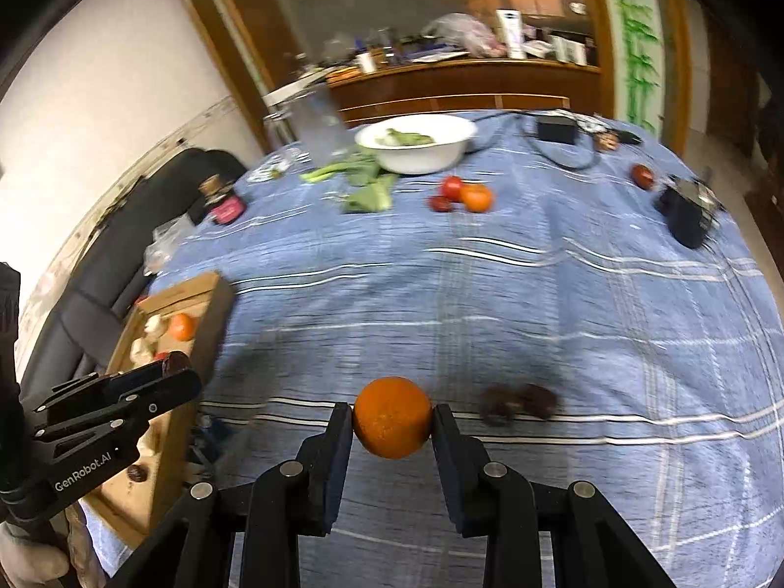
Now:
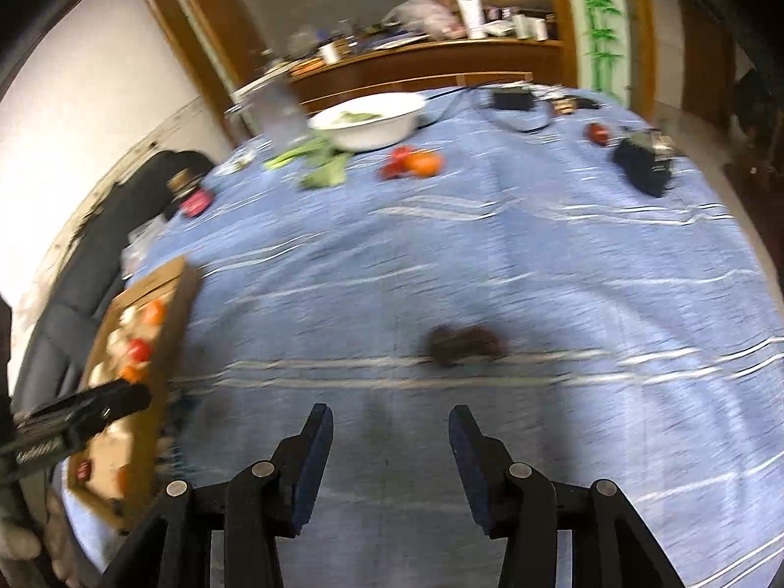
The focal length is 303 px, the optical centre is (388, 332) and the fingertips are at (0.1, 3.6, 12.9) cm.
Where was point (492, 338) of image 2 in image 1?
[544, 400]
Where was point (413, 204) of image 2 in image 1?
[467, 244]
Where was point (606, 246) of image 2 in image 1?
[651, 304]
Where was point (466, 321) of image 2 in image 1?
[521, 381]
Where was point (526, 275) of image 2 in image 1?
[578, 333]
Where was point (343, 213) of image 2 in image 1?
[391, 245]
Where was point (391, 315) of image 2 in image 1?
[444, 366]
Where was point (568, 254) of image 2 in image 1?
[617, 312]
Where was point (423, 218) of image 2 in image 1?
[477, 261]
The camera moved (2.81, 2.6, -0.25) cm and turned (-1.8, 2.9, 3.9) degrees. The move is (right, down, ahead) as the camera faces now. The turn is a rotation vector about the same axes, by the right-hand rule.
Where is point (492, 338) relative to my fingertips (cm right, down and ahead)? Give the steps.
In image 1: (544, 400)
Lens distortion: too large to triangulate
Estimated depth: about 18.1 cm
Right of the camera: about 6.5 cm
Down from the camera: about 0.4 cm
Offset = (right, down, depth) - fingertips = (6.5, 0.4, 18.1) - (0.1, 3.6, 12.9) = (6.4, -3.2, 5.2) cm
Is that point where the fingertips would close? no
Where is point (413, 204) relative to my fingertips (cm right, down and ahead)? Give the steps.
In image 1: (467, 244)
Lens distortion: too large to triangulate
Estimated depth: about 26.6 cm
Right of the camera: about 2.3 cm
Down from the camera: about -12.0 cm
Offset = (right, down, depth) - fingertips = (2.3, -12.0, 26.6) - (0.1, 3.6, 12.9) = (2.2, -15.6, 13.7) cm
Is that point where the fingertips would close? no
